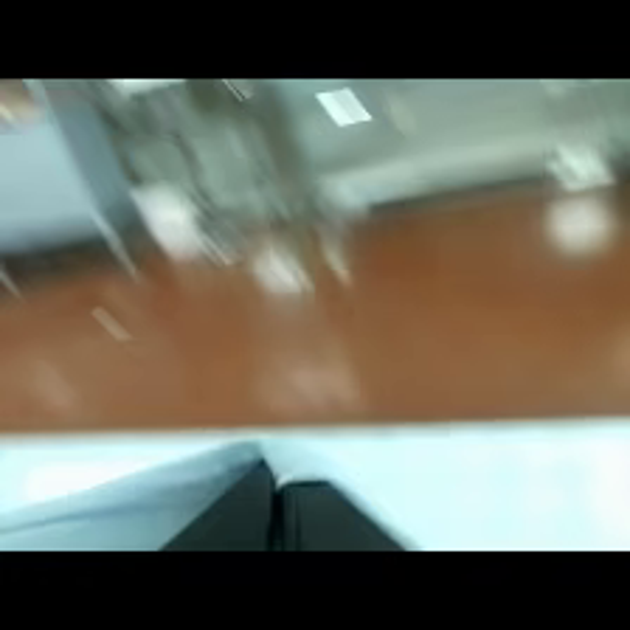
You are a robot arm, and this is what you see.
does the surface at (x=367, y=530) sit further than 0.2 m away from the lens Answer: No.
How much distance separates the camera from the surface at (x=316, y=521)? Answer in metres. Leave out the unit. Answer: 0.15
